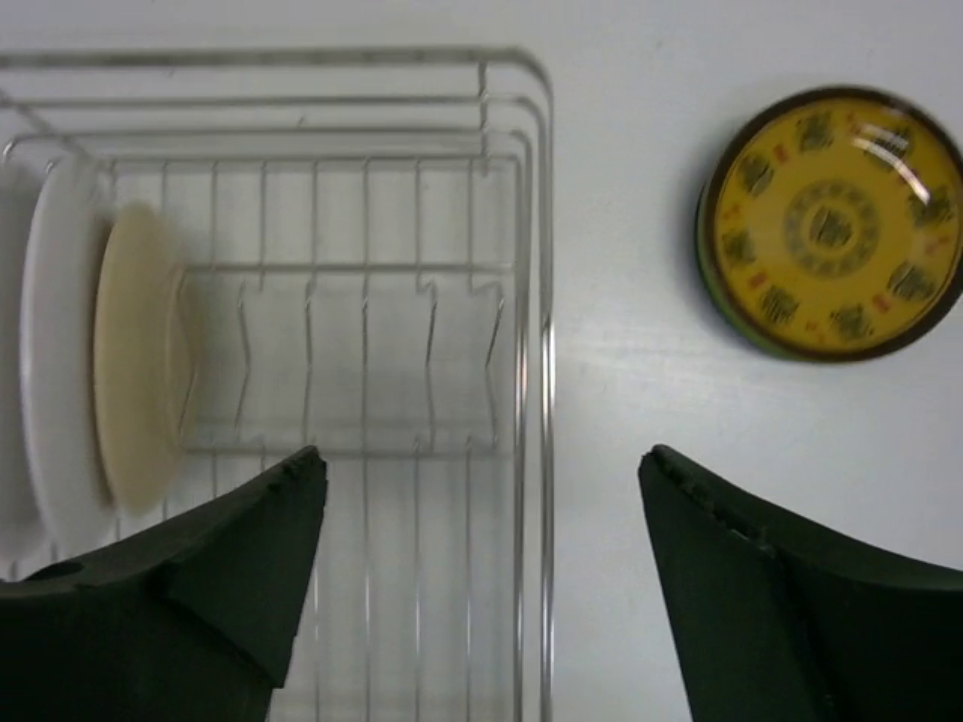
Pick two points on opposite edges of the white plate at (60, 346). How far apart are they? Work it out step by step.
True span ≈ 2.6 cm
Edges: (19, 357), (90, 355)
Span in pixels = sqrt((90 - 19)^2 + (357 - 355)^2) = 71 px
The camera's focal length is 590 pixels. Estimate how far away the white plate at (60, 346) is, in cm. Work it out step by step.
Depth = focal length * true span / span in pixels = 590 * 2.6 / 71 = 21.6 cm
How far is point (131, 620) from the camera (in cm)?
6.8
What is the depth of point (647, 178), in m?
0.352
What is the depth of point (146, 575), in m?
0.072
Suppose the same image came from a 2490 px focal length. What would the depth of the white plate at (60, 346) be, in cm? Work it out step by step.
Depth = focal length * true span / span in pixels = 2490 * 2.6 / 71 = 91.2 cm
